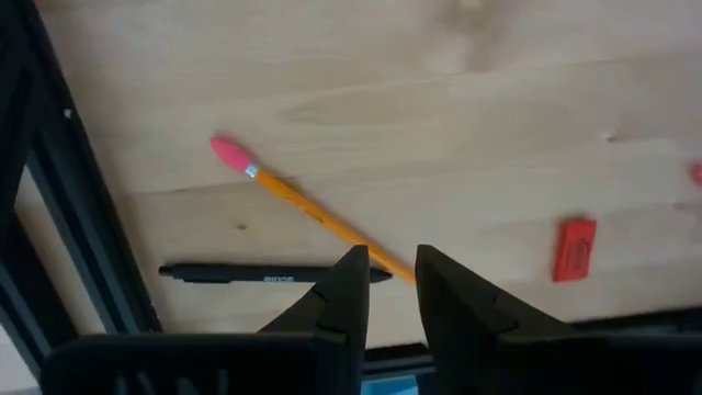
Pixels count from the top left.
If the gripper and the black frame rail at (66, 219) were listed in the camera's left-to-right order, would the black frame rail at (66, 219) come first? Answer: yes
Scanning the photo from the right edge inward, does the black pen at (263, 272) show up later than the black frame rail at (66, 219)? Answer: no
